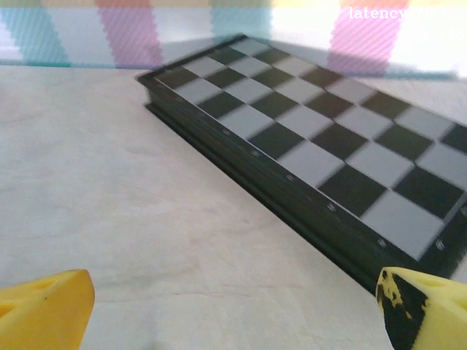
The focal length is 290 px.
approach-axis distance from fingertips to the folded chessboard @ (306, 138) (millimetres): 183
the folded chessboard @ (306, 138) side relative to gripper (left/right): right
